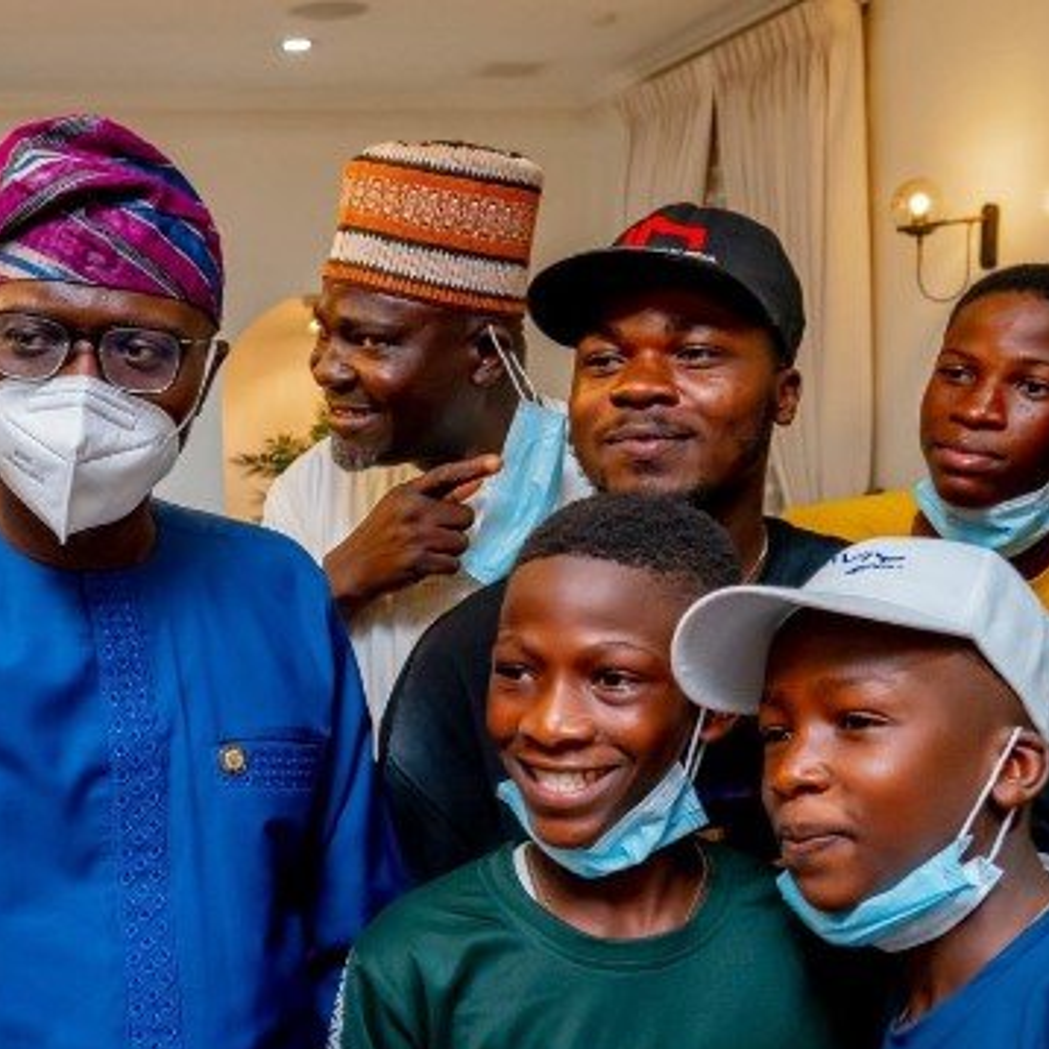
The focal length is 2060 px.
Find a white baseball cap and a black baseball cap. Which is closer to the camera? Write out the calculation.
White baseball cap: pixel (889, 602), depth ≈ 128.2 cm
Black baseball cap: pixel (672, 262), depth ≈ 164.7 cm
Compare the depths: 128.2 < 164.7
Answer: white baseball cap
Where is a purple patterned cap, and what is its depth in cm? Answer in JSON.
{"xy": [89, 215], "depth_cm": 142.1}
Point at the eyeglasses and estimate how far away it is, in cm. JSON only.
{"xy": [60, 341], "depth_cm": 145.6}
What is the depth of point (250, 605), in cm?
154.1
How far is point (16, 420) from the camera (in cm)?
142.9
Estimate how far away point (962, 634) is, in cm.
127.5
